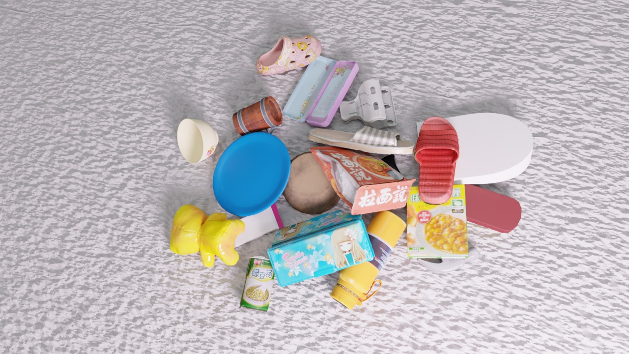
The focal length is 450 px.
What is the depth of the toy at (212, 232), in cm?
108.2
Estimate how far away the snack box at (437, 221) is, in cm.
103.2
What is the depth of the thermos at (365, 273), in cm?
102.8
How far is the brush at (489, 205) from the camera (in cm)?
106.2
